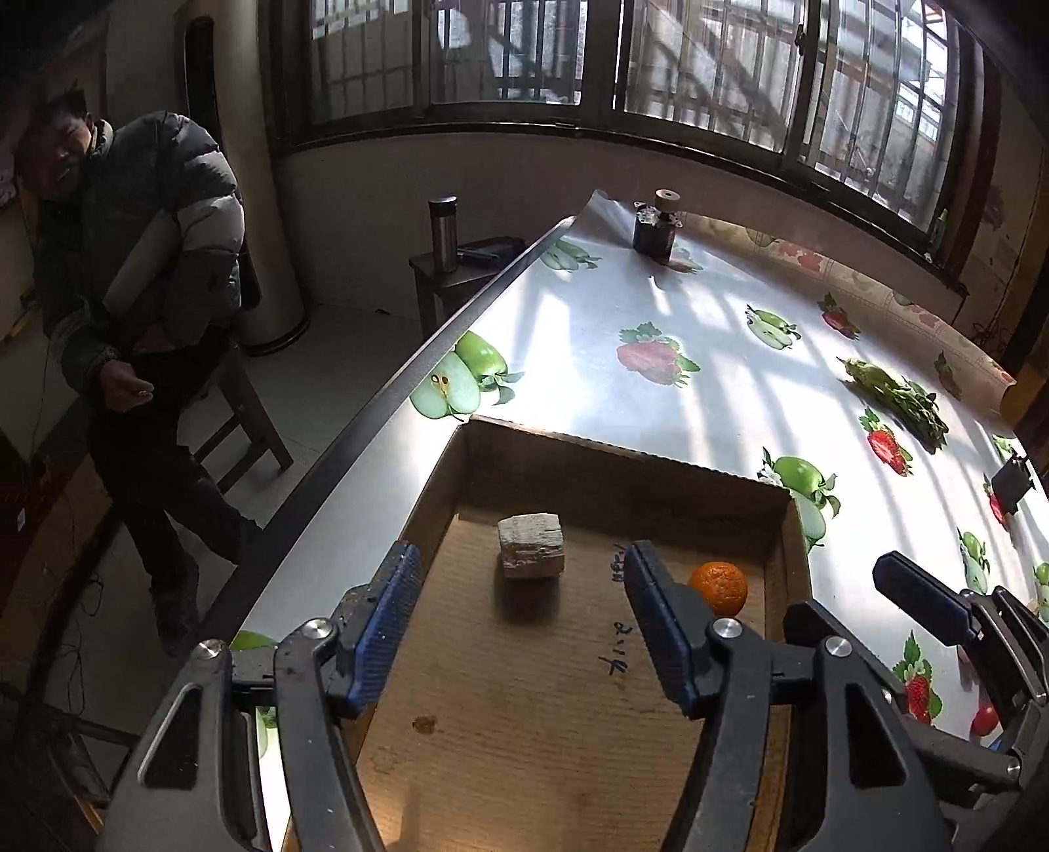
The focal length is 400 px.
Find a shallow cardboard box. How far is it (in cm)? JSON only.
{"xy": [623, 459], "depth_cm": 21.4}
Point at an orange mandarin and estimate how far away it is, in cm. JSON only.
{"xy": [720, 587], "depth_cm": 17.3}
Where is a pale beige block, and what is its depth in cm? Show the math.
Pixel: (530, 548)
Edges: (530, 514), (532, 579)
Size in the image = sqrt((532 - 530)^2 + (579 - 514)^2) = 65 px
Actual size ≈ 3.2 cm
Depth = focal length * actual size / size in the image = 400 * 3.2 / 65 = 19.7 cm
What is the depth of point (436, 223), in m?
0.907
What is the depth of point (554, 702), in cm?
15.8
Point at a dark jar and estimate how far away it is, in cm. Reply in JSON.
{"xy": [656, 230], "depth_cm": 45.8}
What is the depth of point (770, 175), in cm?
78.0
